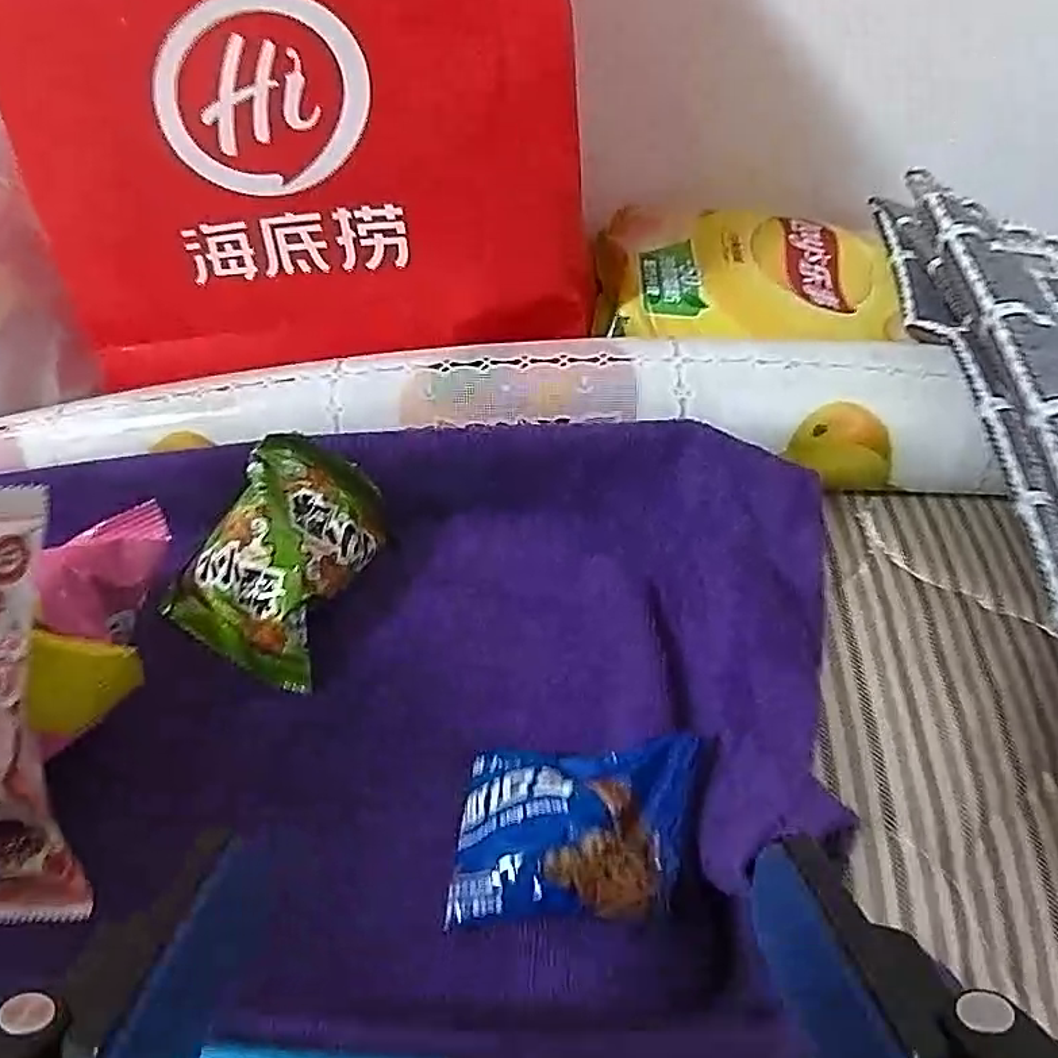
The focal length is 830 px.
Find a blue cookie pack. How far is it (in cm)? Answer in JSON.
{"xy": [573, 834], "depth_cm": 19.5}
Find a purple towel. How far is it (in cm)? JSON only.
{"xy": [560, 570], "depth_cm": 27.4}
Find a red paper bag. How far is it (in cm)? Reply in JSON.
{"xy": [276, 97], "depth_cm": 24.1}
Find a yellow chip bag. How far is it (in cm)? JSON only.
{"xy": [762, 280], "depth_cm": 33.1}
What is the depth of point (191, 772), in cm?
23.5
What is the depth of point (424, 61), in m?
0.228
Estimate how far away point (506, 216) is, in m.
0.273
